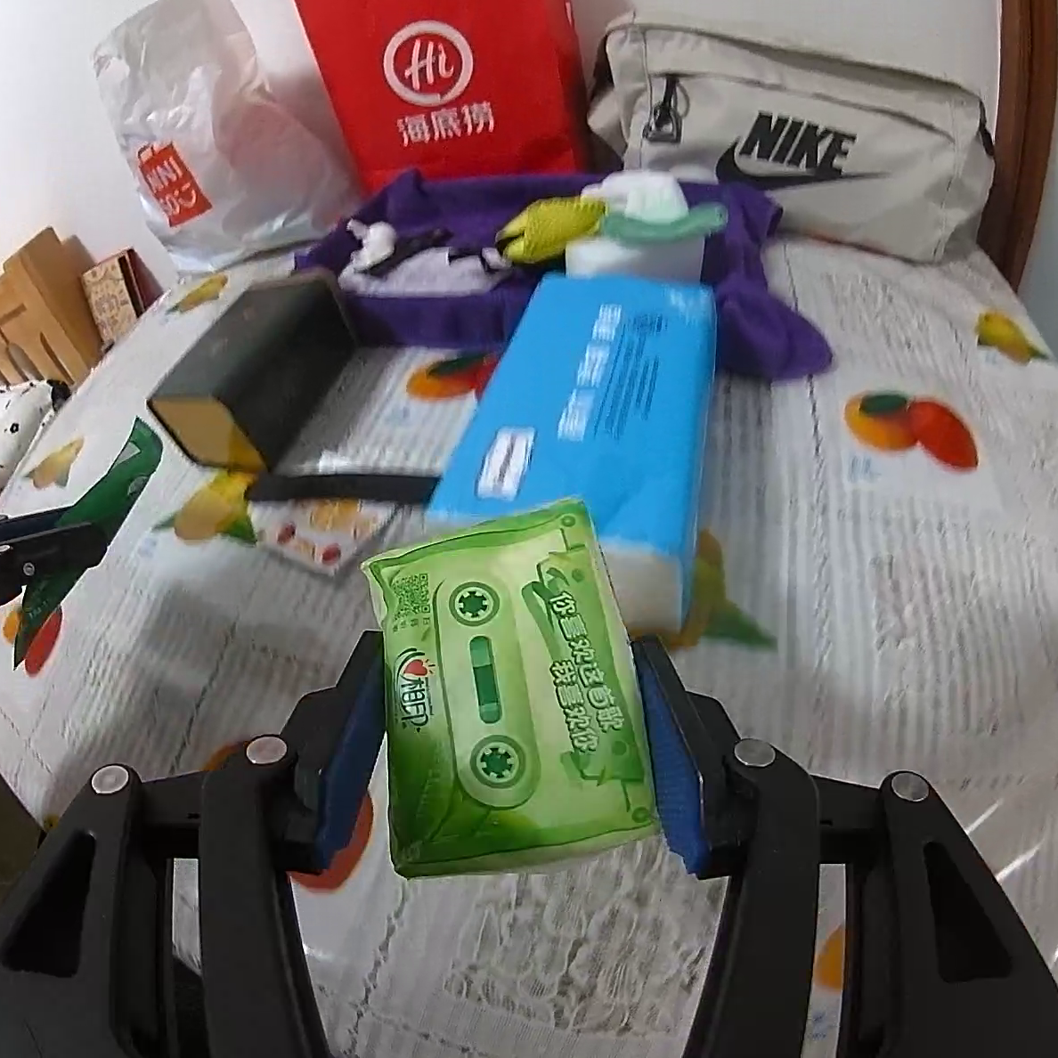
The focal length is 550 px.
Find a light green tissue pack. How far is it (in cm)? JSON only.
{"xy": [516, 742], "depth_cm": 9.3}
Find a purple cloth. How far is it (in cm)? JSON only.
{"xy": [764, 340], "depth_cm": 25.5}
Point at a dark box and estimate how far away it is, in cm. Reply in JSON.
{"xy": [240, 396], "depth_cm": 25.6}
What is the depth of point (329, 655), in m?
0.215
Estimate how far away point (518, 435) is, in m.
0.191
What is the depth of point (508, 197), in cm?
43.1
